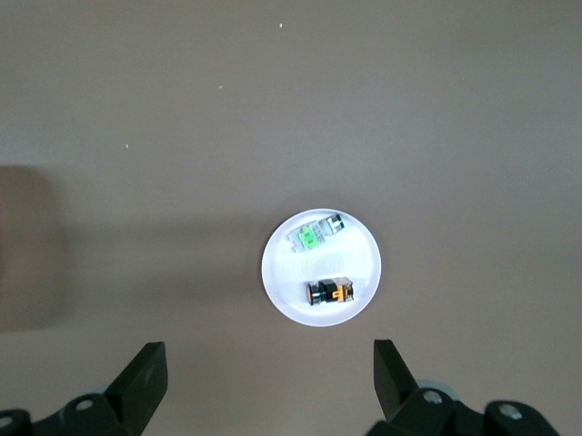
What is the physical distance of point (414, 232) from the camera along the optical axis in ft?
1.84

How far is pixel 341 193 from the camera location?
550mm

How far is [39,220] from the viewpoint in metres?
0.54

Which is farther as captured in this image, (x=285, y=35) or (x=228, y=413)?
(x=228, y=413)

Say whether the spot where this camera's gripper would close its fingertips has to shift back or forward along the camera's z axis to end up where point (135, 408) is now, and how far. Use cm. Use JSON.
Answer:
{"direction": "back", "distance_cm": 4.4}

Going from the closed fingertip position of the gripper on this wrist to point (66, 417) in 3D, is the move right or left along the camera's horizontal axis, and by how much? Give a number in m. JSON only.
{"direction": "left", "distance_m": 0.053}

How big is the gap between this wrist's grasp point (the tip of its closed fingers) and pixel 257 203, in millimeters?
395

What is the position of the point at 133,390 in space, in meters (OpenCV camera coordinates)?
(-0.054, 0.058, 0.118)

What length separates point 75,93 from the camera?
20.53 inches

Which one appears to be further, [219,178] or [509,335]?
[509,335]

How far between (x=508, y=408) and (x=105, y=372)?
2.051 ft

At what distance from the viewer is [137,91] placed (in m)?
0.52

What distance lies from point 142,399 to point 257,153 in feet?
1.47

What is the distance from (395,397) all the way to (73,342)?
0.60 meters

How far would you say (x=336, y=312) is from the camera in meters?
0.56

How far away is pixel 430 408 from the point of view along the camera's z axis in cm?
9.9

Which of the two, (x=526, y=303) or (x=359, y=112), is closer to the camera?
(x=359, y=112)

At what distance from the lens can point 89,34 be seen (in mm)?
514

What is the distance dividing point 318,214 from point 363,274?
4.77 inches

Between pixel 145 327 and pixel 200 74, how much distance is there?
40.5 centimetres

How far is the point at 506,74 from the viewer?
0.54 m

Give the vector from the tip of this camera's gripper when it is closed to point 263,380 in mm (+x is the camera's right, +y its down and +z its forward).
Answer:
(-38, 204, 411)

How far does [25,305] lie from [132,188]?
25.4 cm

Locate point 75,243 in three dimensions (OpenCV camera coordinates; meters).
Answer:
(-0.338, 0.038, 0.543)

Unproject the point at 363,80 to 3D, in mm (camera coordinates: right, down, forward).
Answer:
(107, -212, 534)
